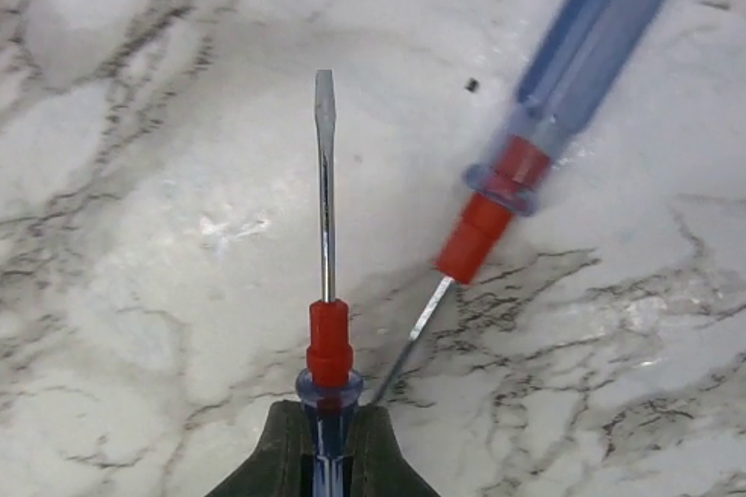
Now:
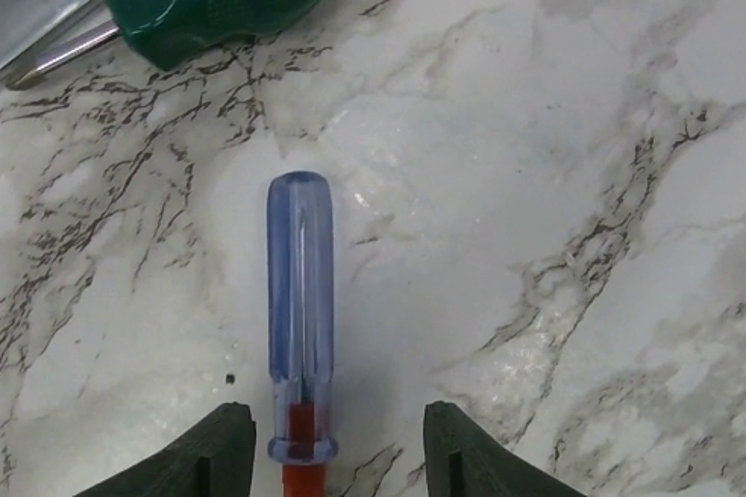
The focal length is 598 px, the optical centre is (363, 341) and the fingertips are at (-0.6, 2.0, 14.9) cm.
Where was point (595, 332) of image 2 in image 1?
out of view
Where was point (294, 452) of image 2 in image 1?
[492, 183]
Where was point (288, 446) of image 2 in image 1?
[490, 175]
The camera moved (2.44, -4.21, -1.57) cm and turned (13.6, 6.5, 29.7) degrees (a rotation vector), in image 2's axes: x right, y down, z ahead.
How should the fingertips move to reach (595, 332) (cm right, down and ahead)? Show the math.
Same point in image 1: out of view, so can't triangulate
Depth by eye: about 18.6 cm
Right of the camera = (x - centre x) * depth / focal length = (595 - 363) * 18.6 / 598 = 7.2 cm
Down from the camera = (y - centre y) * depth / focal length = (332 - 341) * 18.6 / 598 = -0.3 cm
From the fingertips = (right, down, depth) - fingertips = (7.2, -0.3, 18.6) - (-0.6, 2.0, 14.9) = (7.8, -2.3, 3.7) cm
Would the fingertips close on that exact spot? no
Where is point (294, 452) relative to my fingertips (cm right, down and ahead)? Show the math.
Same point in image 1: (492, 183)
Lens distortion: small
Without the rotation = (492, 183) rotated by (-13.6, -6.5, -29.7) degrees = (366, 300)
Parallax in y = 300 - 452 = -152 px
Pixels from centre = 300 - 341 = -41 px
Depth = (focal length * move down - pixels from centre * move ahead) / parallax = (598 * (-4.21) - (-41) * (-1.57)) / (-152) = (-2517.58 - 64.37) / (-152) = -2581.95 / (-152) = 17.0 cm
Right of the camera = (x - centre x) * depth / focal length = (294 - 363) * 17.0 / 598 = -2.0 cm
Down from the camera = (y - centre y) * depth / focal length = (452 - 341) * 17.0 / 598 = 3.2 cm
From the fingertips = (right, down, depth) - fingertips = (-2.0, 3.2, 17.0) - (-0.6, 2.0, 14.9) = (-1.4, 1.2, 2.1) cm
Would the fingertips close on that exact spot? no
